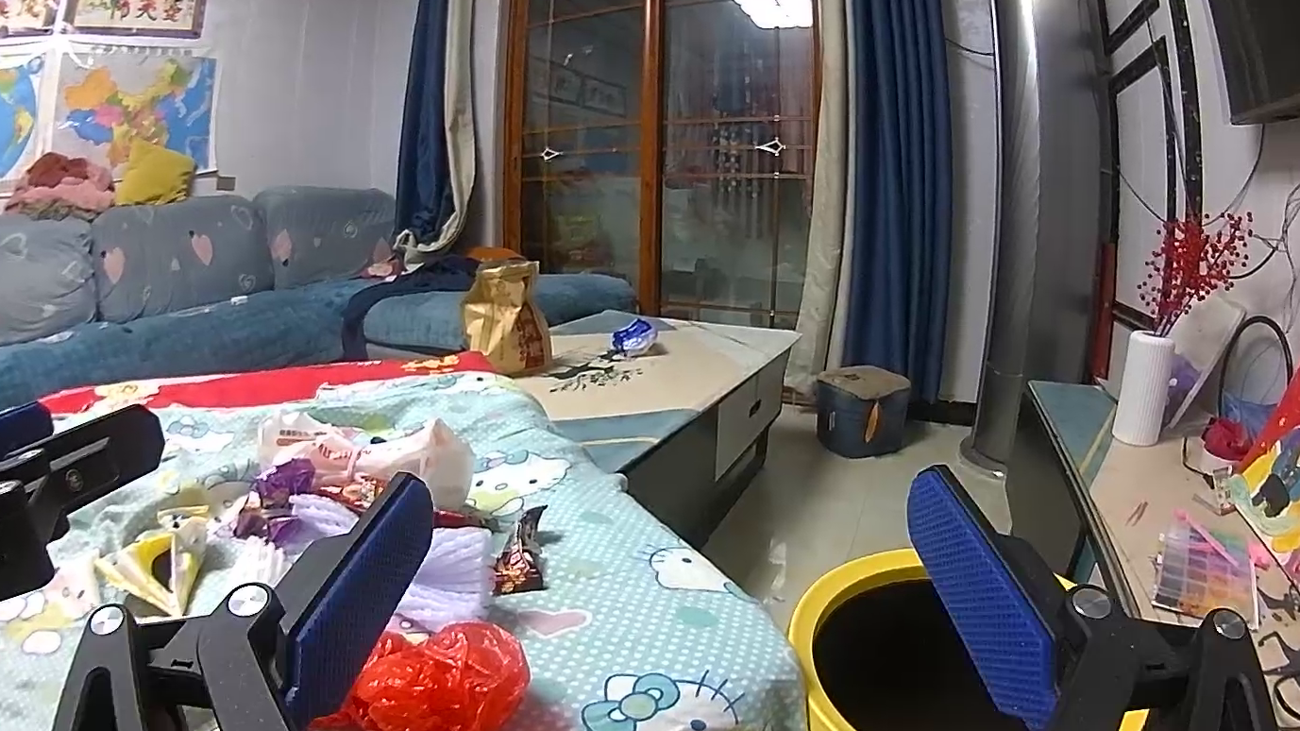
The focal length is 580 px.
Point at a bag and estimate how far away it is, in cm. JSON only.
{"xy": [501, 320], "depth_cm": 121.1}
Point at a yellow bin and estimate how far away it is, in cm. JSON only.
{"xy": [905, 721], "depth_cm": 41.8}
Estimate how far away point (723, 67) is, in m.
2.512
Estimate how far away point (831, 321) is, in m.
2.136
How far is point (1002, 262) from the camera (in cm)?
162.0
